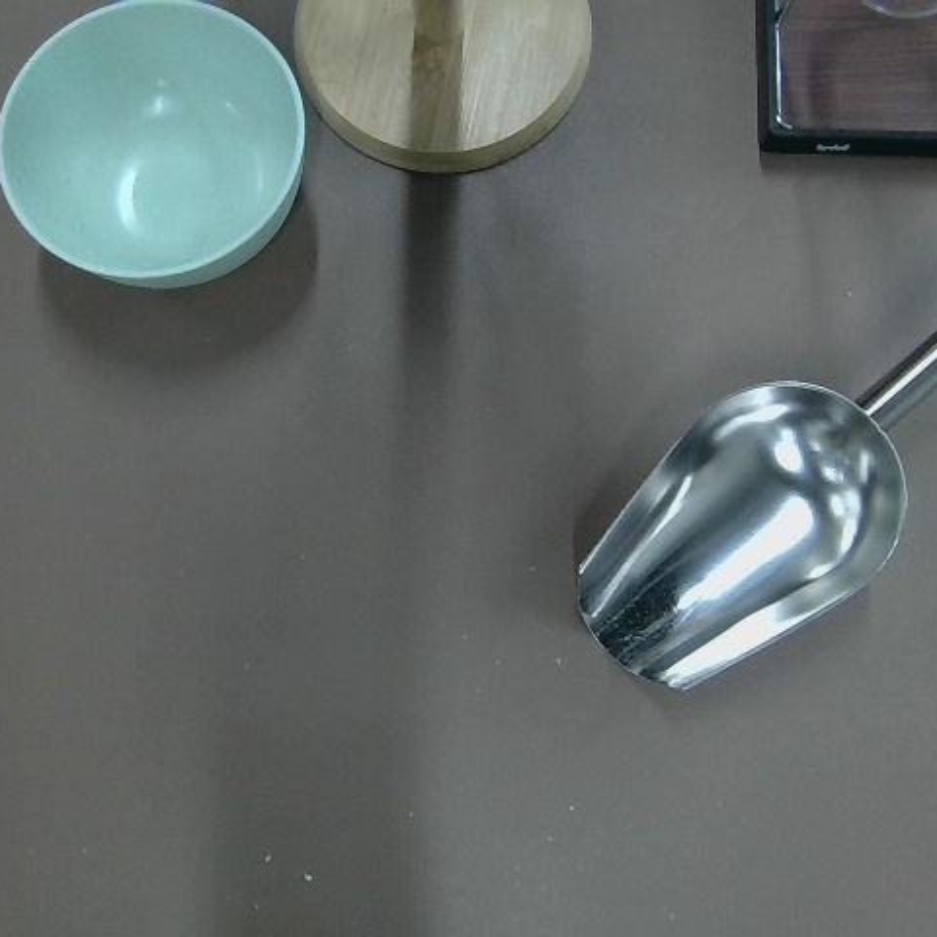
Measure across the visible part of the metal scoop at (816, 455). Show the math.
Real size ≈ 8.9 cm
Endpoints: (774, 384), (882, 565)
Size in pixels = √((882 - 774)² + (565 - 384)²) = 211 px
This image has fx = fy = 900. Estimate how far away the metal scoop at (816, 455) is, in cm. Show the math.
Distance from the camera = focal length × real size / size in pixels = 900 × 8.9 / 211 = 38.0 cm
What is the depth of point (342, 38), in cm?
45.4
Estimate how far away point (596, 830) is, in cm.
39.6
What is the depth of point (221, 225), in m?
0.441
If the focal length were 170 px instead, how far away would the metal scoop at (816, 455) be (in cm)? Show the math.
Distance from the camera = focal length × real size / size in pixels = 170 × 8.9 / 211 = 7.2 cm
